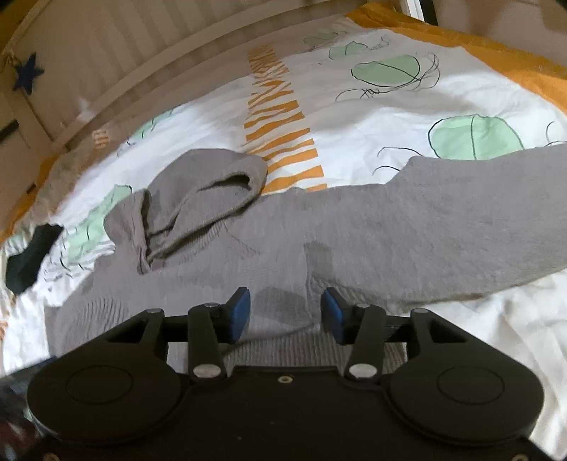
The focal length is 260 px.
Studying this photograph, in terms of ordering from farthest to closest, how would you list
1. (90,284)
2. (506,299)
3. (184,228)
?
(90,284) > (184,228) > (506,299)

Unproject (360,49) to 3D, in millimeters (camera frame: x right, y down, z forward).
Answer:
(178, -442, 509)

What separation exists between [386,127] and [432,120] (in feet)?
0.189

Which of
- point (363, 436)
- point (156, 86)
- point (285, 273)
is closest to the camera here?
point (363, 436)

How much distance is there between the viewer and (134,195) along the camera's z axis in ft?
1.063

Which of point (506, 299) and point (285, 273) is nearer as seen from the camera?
point (506, 299)

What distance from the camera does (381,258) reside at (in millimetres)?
151

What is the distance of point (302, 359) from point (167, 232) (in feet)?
0.715

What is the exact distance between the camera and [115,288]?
0.248m

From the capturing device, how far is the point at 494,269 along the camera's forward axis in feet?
0.367

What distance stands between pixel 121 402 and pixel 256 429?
2.9 centimetres

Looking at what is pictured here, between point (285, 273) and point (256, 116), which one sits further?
point (256, 116)

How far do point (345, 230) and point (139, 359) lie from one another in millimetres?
153

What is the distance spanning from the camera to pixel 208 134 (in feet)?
1.562

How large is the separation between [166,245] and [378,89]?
35.7cm

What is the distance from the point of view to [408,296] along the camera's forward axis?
12.6 centimetres

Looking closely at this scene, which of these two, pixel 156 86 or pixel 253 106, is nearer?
pixel 253 106

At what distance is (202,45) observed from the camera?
84.9 cm

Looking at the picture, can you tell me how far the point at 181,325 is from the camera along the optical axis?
0.086 metres

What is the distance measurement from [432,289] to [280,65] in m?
0.729

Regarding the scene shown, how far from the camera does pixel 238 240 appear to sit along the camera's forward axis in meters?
0.227

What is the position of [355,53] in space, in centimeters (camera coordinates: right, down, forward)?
(15.8, -41.9, 50.0)

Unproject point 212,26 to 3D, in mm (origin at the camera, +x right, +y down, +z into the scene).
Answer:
(-303, -829, 791)
